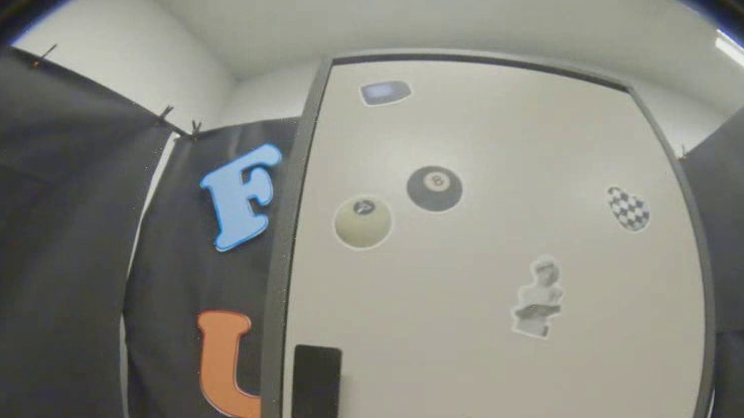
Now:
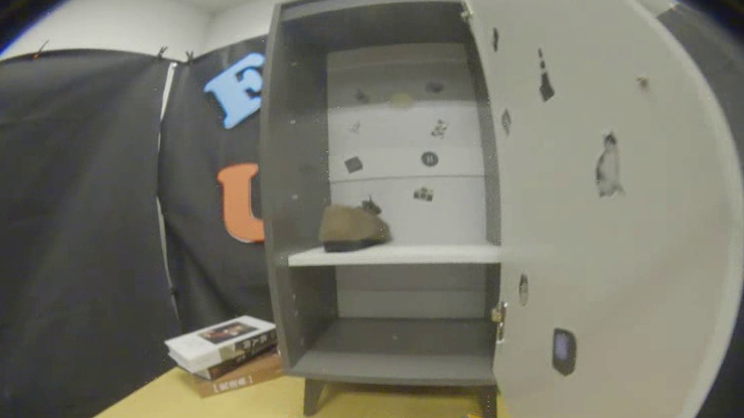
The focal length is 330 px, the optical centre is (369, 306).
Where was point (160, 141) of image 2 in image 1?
[138, 241]
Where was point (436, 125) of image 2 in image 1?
hidden
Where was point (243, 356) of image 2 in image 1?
out of view
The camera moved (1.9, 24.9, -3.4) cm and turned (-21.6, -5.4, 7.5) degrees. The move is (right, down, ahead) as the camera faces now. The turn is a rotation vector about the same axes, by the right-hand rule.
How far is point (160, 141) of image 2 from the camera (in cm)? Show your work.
In image 1: (138, 241)
Lens distortion: too large to triangulate
Depth ≈ 91.4 cm
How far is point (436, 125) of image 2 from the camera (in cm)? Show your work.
In image 1: hidden, so can't triangulate
Depth ≈ 61.9 cm
